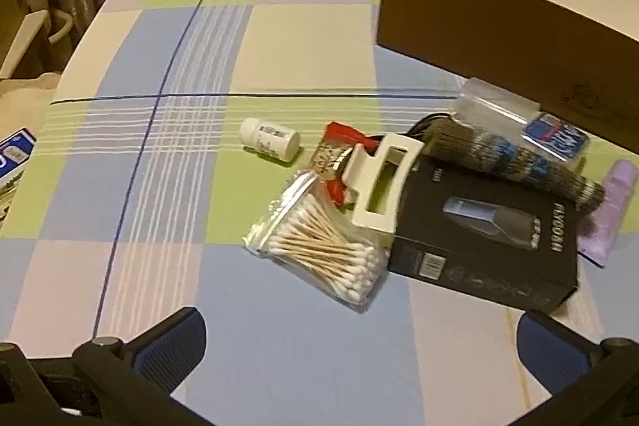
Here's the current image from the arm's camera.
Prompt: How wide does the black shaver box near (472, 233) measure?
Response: 8.5 cm

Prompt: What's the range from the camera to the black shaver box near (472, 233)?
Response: 31.1 cm

